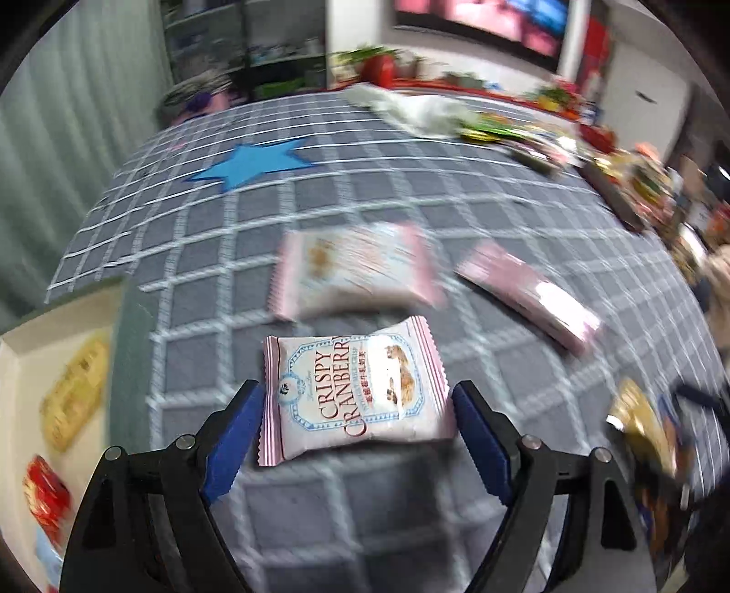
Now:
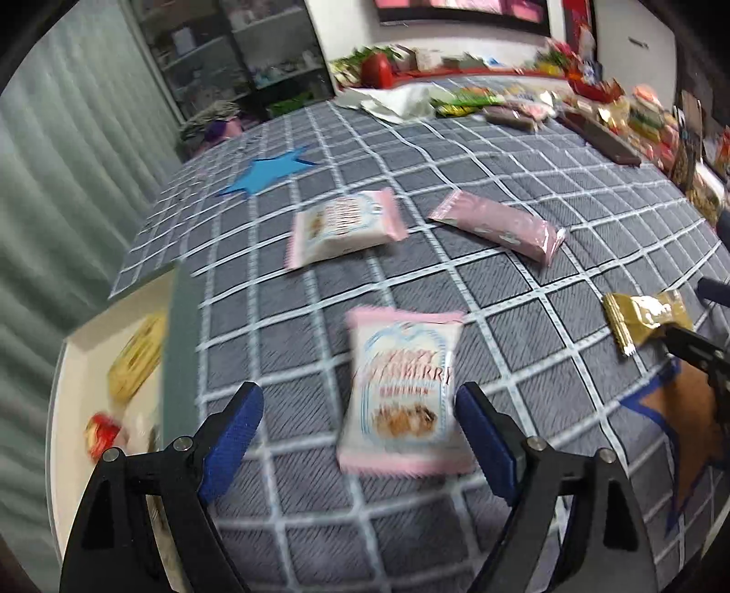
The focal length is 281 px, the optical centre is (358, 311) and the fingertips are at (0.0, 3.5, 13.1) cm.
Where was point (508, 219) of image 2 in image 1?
[549, 296]
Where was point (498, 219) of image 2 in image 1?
[540, 294]
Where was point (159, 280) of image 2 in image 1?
[102, 297]
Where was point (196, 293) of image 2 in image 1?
[148, 318]
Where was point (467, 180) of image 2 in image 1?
[494, 227]
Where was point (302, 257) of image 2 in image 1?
[297, 302]
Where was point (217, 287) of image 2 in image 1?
[176, 316]
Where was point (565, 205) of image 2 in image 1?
[593, 282]
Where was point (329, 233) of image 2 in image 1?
[343, 279]
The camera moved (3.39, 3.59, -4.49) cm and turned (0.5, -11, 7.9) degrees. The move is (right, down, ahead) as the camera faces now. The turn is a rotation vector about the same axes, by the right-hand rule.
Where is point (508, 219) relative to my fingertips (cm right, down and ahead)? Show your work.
Same point in image 1: (549, 296)
Lens distortion: too large to triangulate
Estimated depth ≈ 15.6 cm
Right of the camera ≈ 9.8 cm
Down from the camera ≈ -6.0 cm
From the fingertips = (right, down, depth) - fingertips = (9.8, -6.0, 15.6) - (0.0, 3.5, 13.1) = (9.8, -9.5, 2.5) cm
Would closing now pinch that exact spot? no
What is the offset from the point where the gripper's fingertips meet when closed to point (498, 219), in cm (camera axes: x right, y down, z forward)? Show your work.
Same point in image 1: (540, 294)
Lens distortion: too large to triangulate
Estimated depth ≈ 15.9 cm
Right of the camera ≈ 9.1 cm
Down from the camera ≈ -6.0 cm
From the fingertips = (right, down, depth) - fingertips = (9.1, -6.0, 15.9) - (0.0, 3.5, 13.1) = (9.1, -9.5, 2.8) cm
Would closing now pinch that exact spot? no
